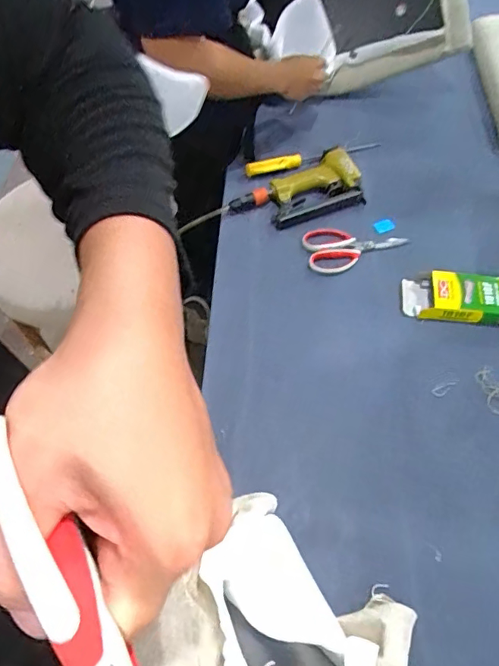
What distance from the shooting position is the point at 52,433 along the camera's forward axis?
17.0 centimetres

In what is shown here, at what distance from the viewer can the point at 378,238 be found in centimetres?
91.4

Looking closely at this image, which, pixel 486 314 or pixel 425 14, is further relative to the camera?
pixel 425 14

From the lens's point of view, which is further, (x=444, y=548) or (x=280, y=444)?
(x=280, y=444)

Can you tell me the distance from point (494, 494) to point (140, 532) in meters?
0.625

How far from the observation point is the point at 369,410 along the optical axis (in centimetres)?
72.9

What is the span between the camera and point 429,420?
0.717 meters

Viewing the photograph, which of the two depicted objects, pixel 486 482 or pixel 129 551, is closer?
pixel 129 551

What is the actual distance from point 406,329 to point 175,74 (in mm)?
545

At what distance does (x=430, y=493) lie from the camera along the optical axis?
0.661m

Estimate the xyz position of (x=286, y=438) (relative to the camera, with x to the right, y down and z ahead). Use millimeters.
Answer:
(53, 151, 706)

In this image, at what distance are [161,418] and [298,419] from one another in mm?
552

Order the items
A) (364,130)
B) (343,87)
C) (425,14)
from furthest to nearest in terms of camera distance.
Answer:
(343,87) → (364,130) → (425,14)

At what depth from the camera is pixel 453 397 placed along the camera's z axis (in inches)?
29.11

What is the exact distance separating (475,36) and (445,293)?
23.53 inches

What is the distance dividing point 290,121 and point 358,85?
225 millimetres

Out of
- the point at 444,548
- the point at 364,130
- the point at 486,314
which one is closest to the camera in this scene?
the point at 444,548

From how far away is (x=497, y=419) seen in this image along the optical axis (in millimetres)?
717

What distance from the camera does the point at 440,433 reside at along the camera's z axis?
0.706m

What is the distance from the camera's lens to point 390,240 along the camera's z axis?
90.5cm

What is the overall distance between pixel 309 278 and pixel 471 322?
0.906ft

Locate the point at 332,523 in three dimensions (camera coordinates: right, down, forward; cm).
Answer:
(10.8, 24.8, 64.2)

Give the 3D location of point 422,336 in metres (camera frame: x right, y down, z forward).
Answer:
(0.280, 0.006, 0.798)
